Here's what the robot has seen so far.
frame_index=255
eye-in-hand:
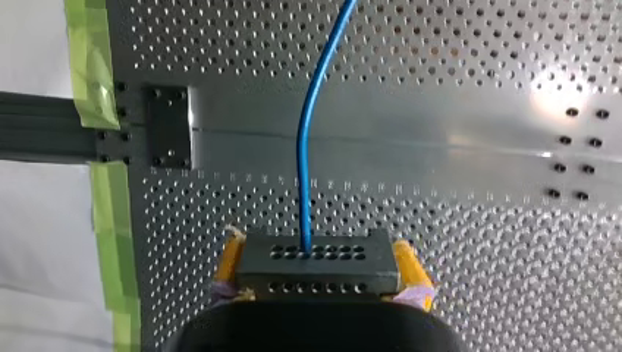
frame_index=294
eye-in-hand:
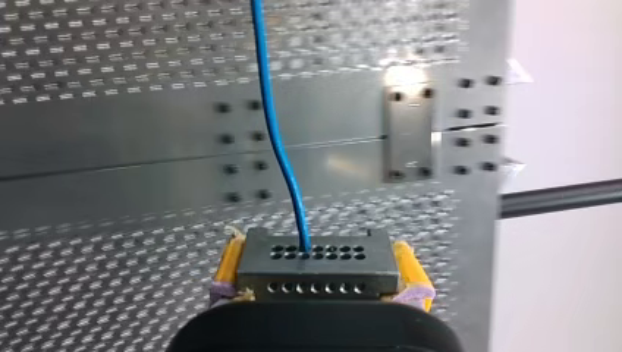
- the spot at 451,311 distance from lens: 52.4 centimetres
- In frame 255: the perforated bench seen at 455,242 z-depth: 52.4 centimetres
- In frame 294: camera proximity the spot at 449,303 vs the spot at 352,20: The spot at 352,20
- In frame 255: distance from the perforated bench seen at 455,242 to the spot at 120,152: 42.2 centimetres
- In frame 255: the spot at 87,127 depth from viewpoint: 54.5 centimetres
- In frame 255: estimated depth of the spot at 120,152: 55.0 centimetres
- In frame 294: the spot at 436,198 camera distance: 48.2 centimetres
